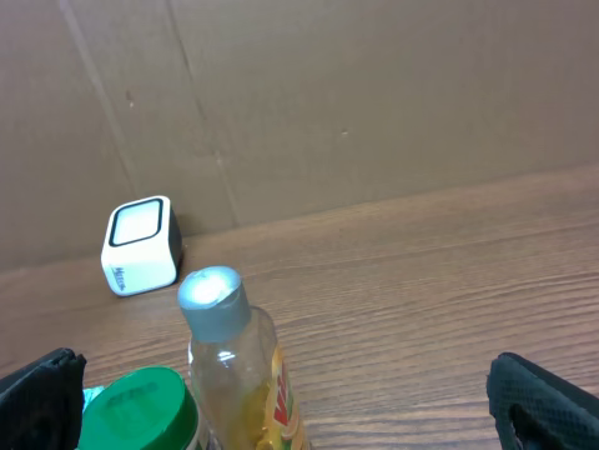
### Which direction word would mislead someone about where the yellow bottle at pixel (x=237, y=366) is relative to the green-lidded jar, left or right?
left

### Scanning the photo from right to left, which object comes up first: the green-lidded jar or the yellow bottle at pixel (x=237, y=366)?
the yellow bottle

